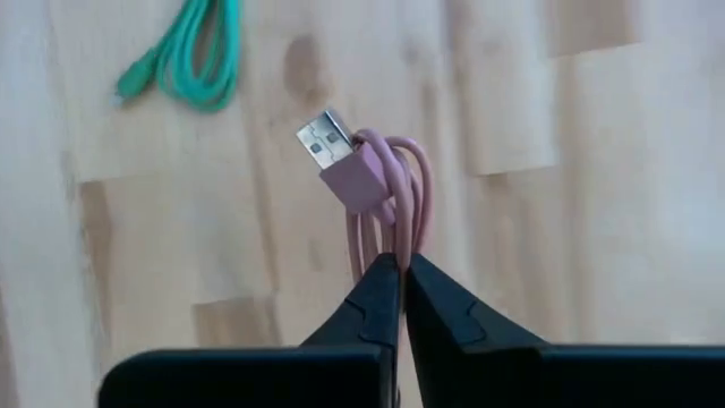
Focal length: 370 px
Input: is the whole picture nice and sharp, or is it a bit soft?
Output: it's a bit soft, with some blur across the picture.
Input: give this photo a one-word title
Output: cables
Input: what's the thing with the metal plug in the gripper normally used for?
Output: charging devices or transferring data
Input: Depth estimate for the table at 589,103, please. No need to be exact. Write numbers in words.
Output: seventeen centimetres
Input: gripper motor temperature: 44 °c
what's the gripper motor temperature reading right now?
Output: the gripper motor is reading 44 °c.
